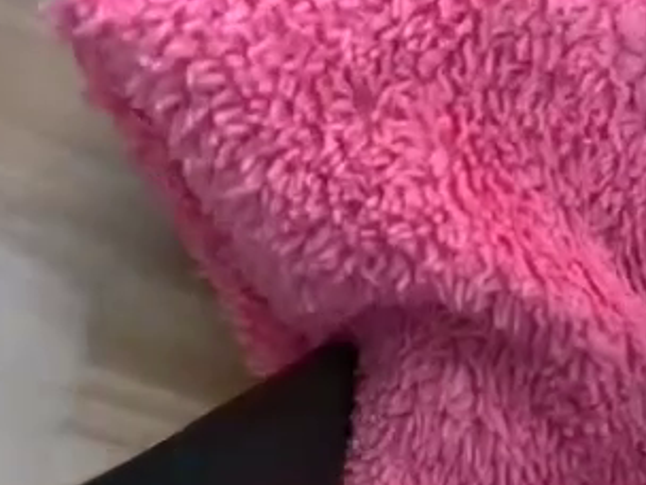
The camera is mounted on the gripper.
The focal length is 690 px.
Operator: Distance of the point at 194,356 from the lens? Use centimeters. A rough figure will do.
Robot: 10 cm.
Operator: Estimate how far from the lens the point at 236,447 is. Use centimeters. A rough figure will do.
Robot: 7 cm.
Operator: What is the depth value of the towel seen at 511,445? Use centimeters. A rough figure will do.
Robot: 9 cm.
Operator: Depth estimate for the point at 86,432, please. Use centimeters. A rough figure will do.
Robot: 10 cm.
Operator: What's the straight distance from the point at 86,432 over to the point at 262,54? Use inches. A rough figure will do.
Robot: 2 in.
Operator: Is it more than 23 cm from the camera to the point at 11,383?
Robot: No.
